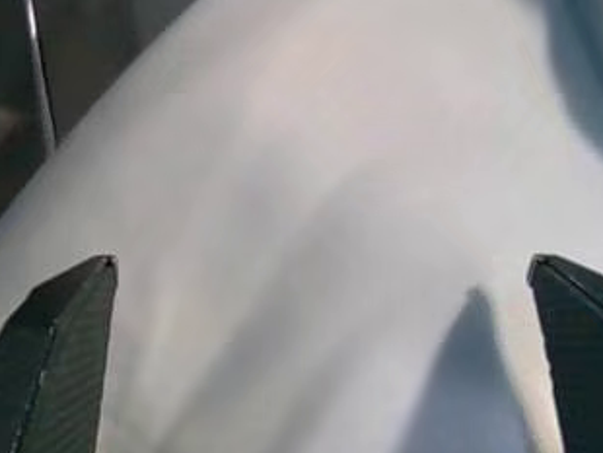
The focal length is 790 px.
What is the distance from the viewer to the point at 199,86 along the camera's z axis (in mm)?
132

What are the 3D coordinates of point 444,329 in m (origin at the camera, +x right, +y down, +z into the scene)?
(0.021, 0.015, 0.121)

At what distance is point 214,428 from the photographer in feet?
0.375

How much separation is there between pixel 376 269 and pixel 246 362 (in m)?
0.025

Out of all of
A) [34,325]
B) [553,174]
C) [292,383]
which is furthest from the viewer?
[553,174]

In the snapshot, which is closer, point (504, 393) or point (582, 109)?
point (504, 393)

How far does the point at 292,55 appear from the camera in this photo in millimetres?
139

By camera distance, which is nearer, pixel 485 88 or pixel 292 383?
pixel 292 383

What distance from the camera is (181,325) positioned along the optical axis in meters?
0.121

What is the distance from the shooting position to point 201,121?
0.130m

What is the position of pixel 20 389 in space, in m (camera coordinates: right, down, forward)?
(-0.029, 0.017, 0.079)

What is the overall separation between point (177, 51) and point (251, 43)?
0.013 meters

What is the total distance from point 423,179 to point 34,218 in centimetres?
6.5

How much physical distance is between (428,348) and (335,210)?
0.026m

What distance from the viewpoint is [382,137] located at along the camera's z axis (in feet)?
0.451

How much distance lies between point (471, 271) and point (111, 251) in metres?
0.057

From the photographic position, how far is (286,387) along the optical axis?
115 millimetres

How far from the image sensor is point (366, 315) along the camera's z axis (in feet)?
0.393

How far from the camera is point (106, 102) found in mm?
139

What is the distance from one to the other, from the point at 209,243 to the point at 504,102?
6.8cm

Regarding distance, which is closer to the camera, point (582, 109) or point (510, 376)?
point (510, 376)

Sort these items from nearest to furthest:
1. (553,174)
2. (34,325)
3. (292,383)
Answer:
(34,325), (292,383), (553,174)

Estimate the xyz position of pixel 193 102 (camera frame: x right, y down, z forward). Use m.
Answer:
(-0.018, -0.021, 0.131)
